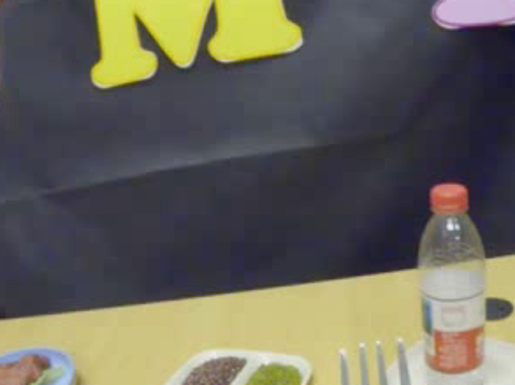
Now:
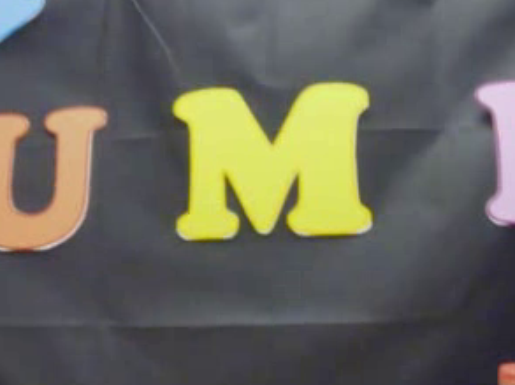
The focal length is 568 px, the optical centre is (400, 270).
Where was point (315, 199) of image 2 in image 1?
[236, 23]
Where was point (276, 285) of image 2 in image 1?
[206, 121]
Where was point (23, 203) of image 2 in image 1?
out of view
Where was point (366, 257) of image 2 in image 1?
[300, 76]
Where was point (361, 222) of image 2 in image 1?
[290, 40]
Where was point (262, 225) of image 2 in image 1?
[182, 59]
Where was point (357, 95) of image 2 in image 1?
out of view
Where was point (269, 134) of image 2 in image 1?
out of view
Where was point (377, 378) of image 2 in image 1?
[327, 213]
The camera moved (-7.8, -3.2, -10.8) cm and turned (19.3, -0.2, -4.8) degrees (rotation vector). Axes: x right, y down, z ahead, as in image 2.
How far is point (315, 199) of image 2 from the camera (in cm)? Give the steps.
In image 1: (236, 23)
Lens distortion: too large to triangulate
Estimated depth: about 100.8 cm
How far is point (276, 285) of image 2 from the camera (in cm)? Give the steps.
In image 1: (206, 121)
Lens distortion: too large to triangulate
Estimated depth: about 100.1 cm
